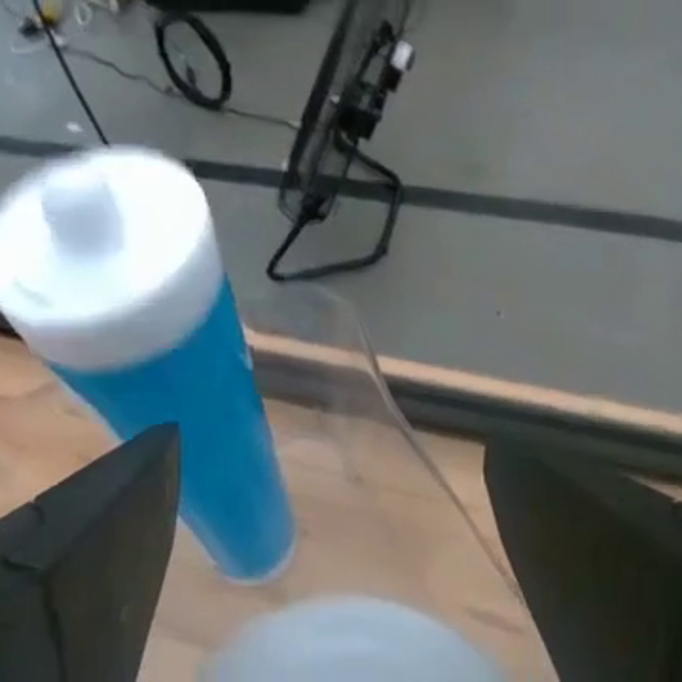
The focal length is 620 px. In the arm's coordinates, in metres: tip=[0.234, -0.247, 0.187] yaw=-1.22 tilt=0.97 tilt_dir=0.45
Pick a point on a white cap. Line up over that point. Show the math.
White cap: at (353, 643)
Going straight down, the gripper lands at: (363, 642)
Error right in the image ≈ -0.004 m
Error up in the image ≈ -0.001 m
Image right, in the arm's axes = (cos(yaw), sin(yaw)) = (cos(-1.22), sin(-1.22)) = (0.344, -0.939)
Image up, in the arm's axes = (-sin(yaw), cos(yaw)) = (0.939, 0.344)
Move = error right * image right + error up * image up = -0.004 * (0.344, -0.939) + (-0.001) * (0.939, 0.344) = (-0.002, 0.003) m
Goal = tip + move = (0.234, -0.247) + (-0.002, 0.003) = (0.232, -0.244) m
Length of the move = sqrt((-0.002)^2 + 0.003^2) = 0.004 m
Lined up before moving (within 0.02 m)? 0.004 < 0.02, so yes
